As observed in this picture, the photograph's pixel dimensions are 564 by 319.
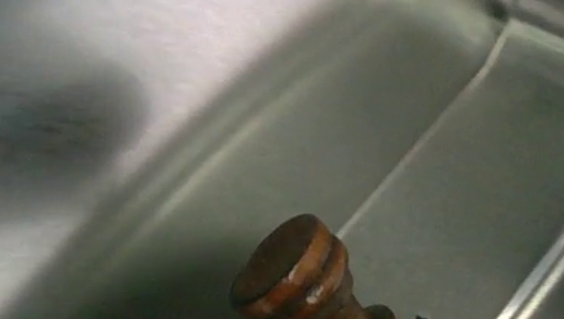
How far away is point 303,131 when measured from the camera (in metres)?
0.120

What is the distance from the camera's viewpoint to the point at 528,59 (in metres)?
0.146

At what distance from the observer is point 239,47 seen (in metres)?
0.100

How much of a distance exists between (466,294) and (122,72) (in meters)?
0.080

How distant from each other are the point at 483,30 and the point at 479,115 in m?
0.020

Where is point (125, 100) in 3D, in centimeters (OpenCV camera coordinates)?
(-2.1, -0.8, 9.2)

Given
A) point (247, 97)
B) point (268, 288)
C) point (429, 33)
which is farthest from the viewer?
point (429, 33)

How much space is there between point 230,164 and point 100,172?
0.024m

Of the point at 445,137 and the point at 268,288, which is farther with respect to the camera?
the point at 445,137

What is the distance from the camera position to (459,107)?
0.149m

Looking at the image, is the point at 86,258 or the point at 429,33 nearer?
the point at 86,258

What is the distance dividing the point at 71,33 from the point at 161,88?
0.016 meters

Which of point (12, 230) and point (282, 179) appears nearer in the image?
point (12, 230)

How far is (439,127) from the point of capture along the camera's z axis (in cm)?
14.9

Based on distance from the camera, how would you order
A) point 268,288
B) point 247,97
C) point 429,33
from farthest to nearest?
point 429,33, point 247,97, point 268,288

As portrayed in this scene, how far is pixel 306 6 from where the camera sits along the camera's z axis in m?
0.105

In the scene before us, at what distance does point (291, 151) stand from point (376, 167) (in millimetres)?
30

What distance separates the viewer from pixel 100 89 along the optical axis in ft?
0.289

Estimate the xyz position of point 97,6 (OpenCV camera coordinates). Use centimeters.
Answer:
(-2.2, -1.9, 8.2)

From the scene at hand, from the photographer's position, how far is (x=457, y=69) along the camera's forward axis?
146mm

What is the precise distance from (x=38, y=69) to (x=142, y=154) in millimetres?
22

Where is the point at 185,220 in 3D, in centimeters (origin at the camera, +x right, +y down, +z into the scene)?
(-1.6, 1.0, 11.1)

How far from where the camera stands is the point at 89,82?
87 mm
